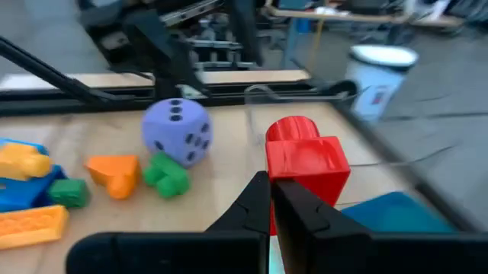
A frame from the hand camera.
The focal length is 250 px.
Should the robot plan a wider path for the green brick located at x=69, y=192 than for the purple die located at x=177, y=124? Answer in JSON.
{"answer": "no"}
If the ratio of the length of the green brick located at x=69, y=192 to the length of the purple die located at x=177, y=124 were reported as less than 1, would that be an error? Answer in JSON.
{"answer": "no"}
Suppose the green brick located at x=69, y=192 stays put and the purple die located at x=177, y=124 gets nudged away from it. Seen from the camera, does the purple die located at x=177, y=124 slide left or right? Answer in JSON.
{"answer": "right"}
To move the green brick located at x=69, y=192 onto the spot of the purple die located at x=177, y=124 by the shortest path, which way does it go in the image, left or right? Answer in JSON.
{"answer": "right"}
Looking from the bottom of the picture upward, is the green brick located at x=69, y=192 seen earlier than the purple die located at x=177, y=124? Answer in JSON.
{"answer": "yes"}
